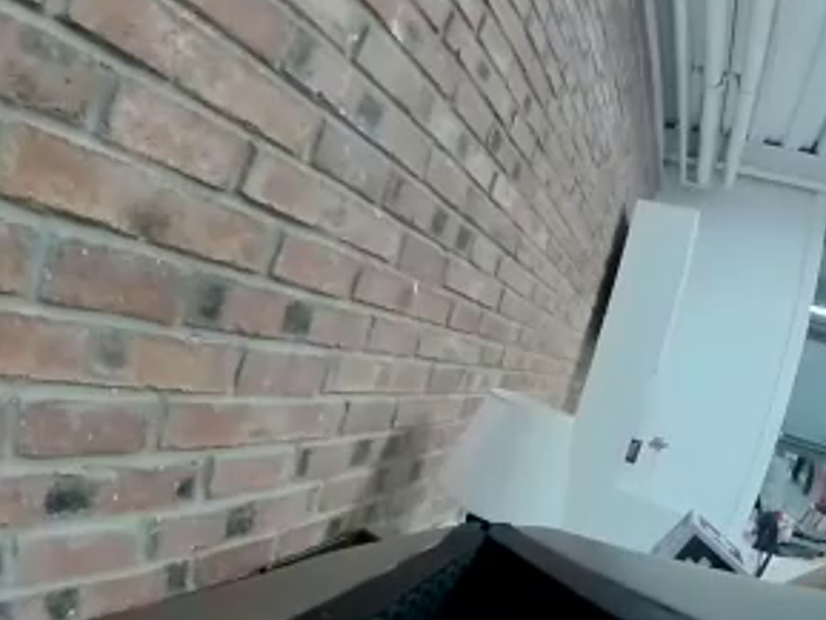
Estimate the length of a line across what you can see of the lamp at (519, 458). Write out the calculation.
Real span ≈ 18.3 cm
Endpoints: (451, 452), (568, 463)
Apparent span = √((568 − 451)² + (463 − 452)²) = 118 px
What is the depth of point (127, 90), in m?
0.233
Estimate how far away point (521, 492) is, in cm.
59.2
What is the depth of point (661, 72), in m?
2.051
